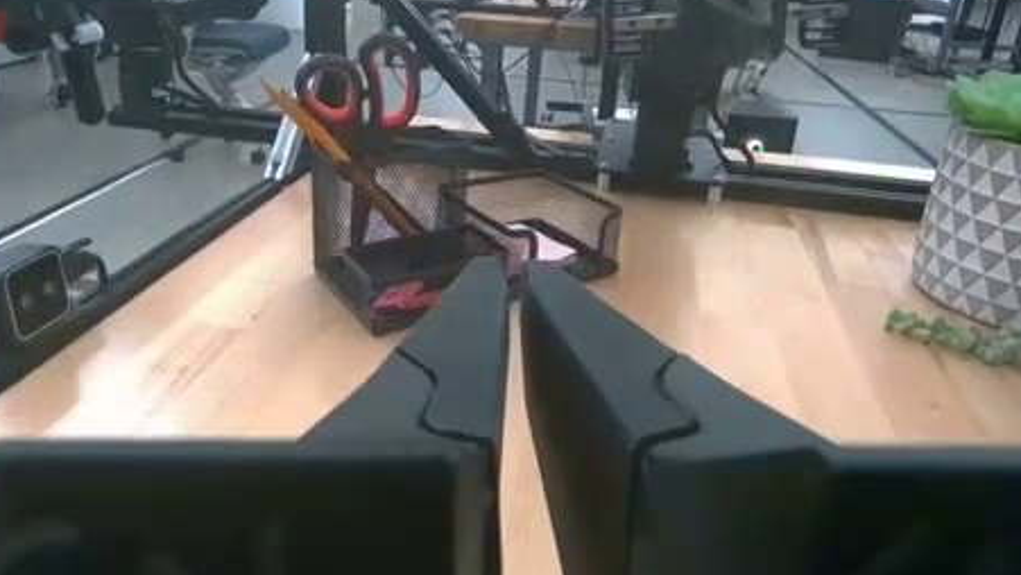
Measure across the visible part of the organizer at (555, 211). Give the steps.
Actual size ≈ 13.3 cm
Edges: (444, 214), (620, 232)
Size in pixels = √((620 − 444)² + (232 − 214)²) = 177 px
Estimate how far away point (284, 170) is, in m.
0.73
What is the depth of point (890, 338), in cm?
48.2
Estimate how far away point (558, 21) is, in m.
2.04
